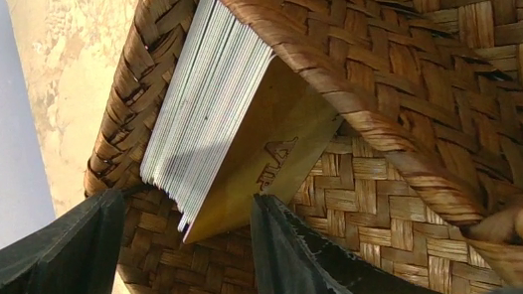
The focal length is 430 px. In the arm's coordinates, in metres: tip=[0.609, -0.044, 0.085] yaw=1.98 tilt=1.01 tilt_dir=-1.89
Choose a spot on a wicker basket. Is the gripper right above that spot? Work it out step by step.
Wicker basket: at (440, 170)
Spot straight below the gripper: (192, 196)
Offset right in the picture ≈ 0.083 m
Offset up in the picture ≈ 0.036 m
Picture right, in the arm's axes = (cos(yaw), sin(yaw)) = (cos(1.98), sin(1.98)) = (-0.398, 0.917)
Picture up, in the arm's axes = (-sin(yaw), cos(yaw)) = (-0.917, -0.398)
Move = offset right * picture right + offset up * picture up = 0.083 * (-0.398, 0.917) + 0.036 * (-0.917, -0.398) = (-0.066, 0.062) m
Target = tip + move = (0.609, -0.044) + (-0.066, 0.062) = (0.543, 0.018) m
Distance to move = sqrt((-0.066)^2 + 0.062^2) = 0.091 m
Lined up (within 0.02 m)? 0.091 >= 0.02, so no
